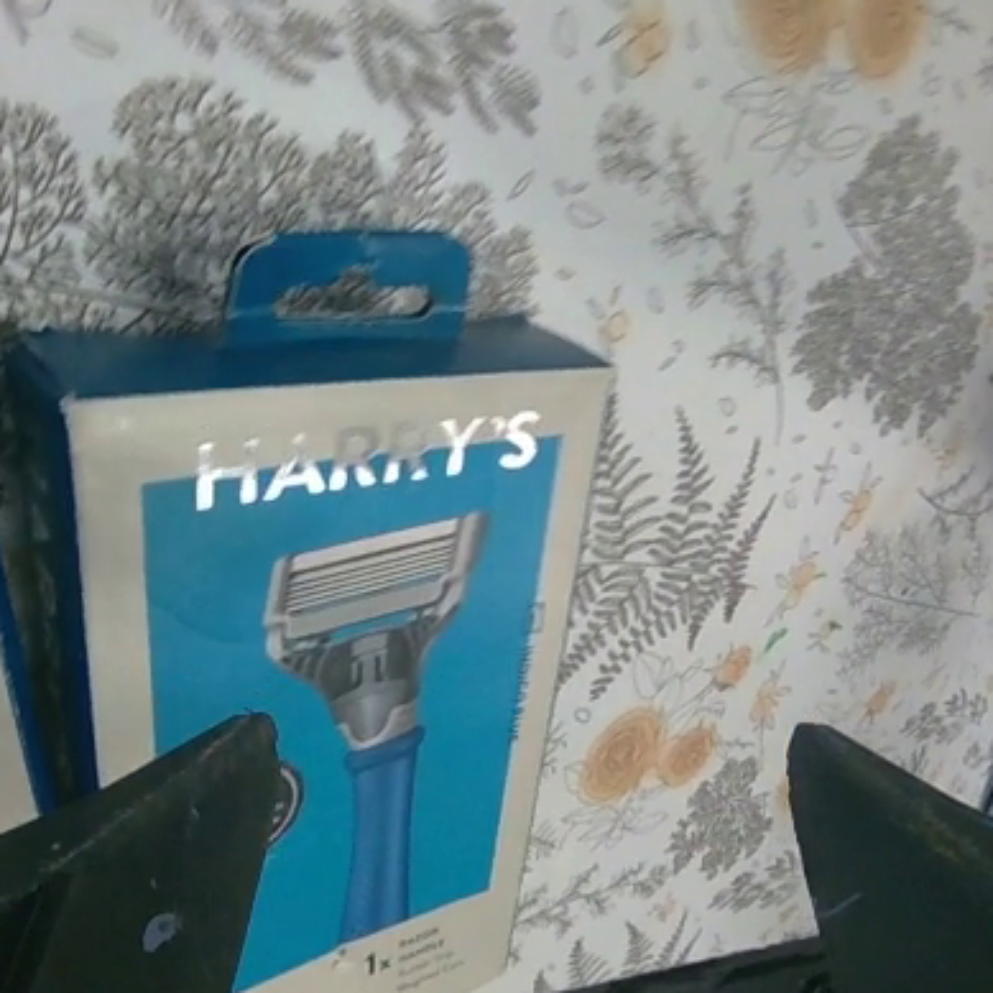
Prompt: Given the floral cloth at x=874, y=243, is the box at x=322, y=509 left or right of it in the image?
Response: left

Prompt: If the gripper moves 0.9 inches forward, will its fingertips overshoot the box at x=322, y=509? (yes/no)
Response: No.

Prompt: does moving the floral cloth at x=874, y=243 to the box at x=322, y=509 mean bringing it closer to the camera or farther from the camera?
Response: closer

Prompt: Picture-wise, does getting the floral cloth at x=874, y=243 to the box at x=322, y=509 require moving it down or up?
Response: down

